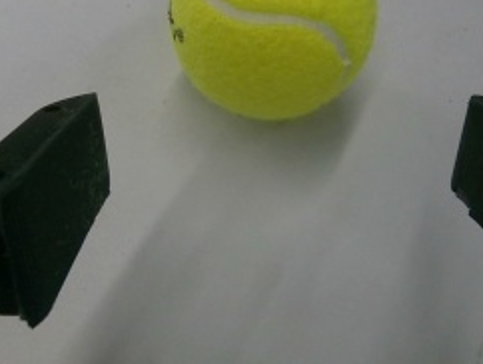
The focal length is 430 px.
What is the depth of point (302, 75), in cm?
12.1
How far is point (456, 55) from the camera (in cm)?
19.3
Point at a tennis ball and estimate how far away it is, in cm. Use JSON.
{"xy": [272, 11], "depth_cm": 11.2}
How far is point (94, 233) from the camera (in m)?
0.132
